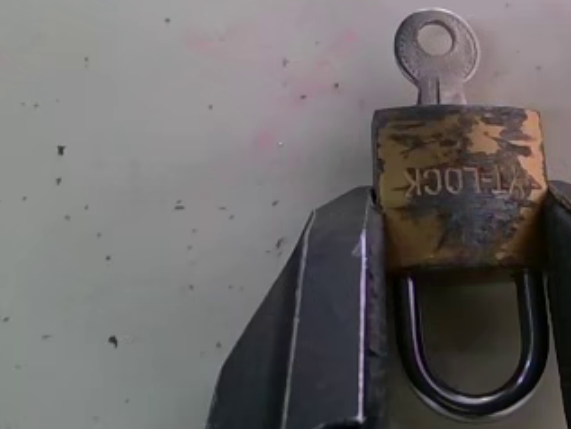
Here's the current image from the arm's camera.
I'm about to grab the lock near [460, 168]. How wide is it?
Just about 0.021 meters.
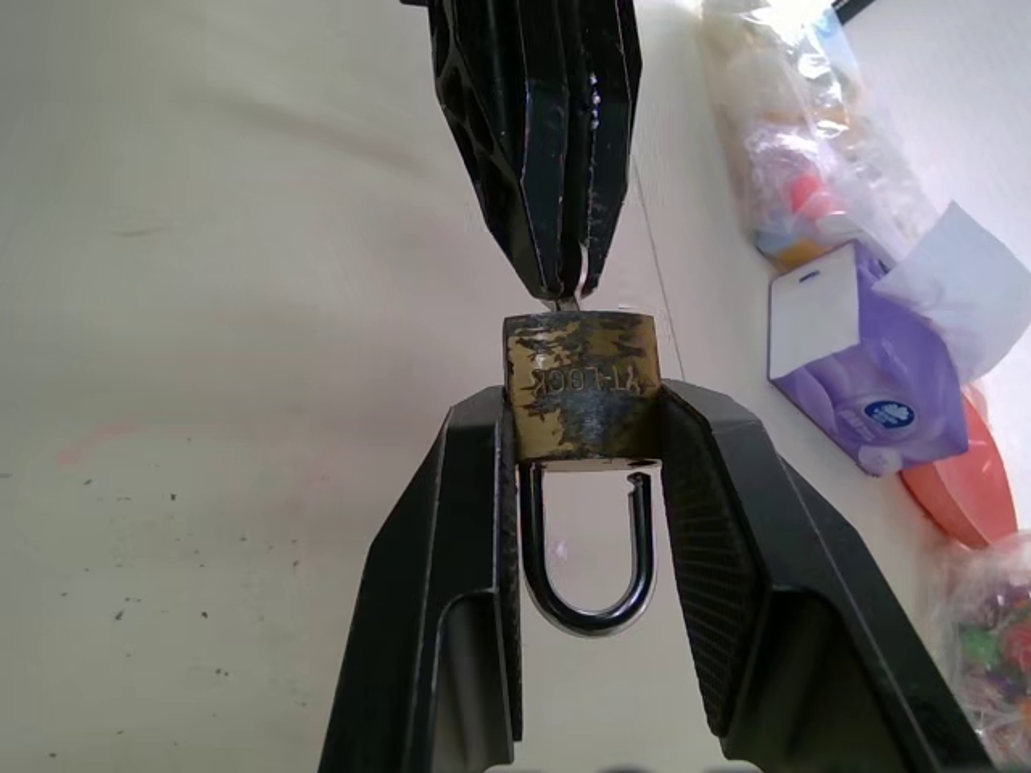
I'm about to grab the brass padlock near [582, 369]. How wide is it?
Just about 0.023 meters.
